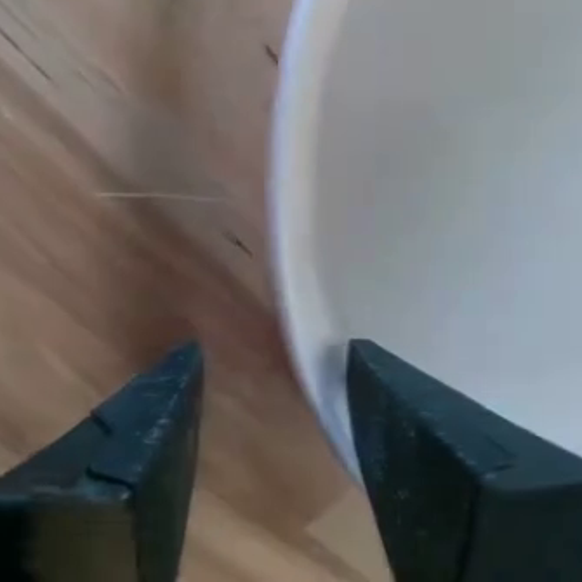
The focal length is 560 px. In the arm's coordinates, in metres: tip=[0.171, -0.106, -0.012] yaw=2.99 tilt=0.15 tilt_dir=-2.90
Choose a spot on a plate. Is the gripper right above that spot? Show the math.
Plate: at (522, 183)
Spot straight below the gripper: (265, 351)
Error right in the picture ≈ 0.046 m
Error up in the picture ≈ 0.035 m
Picture right, in the arm's axes = (cos(yaw), sin(yaw)) = (cos(2.99), sin(2.99)) = (-0.989, 0.151)
Picture up, in the arm's axes = (-sin(yaw), cos(yaw)) = (-0.151, -0.989)
Move = error right × picture right + error up × picture up = 0.046 × (-0.989, 0.151) + 0.035 × (-0.151, -0.989) = (-0.051, -0.028) m
Target = tip + move = (0.171, -0.106) + (-0.051, -0.028) = (0.120, -0.134) m
Distance to move = √((-0.051)² + (-0.028)²) = 0.058 m
Lined up (within 0.02 m)? 0.058 ≥ 0.02, so no
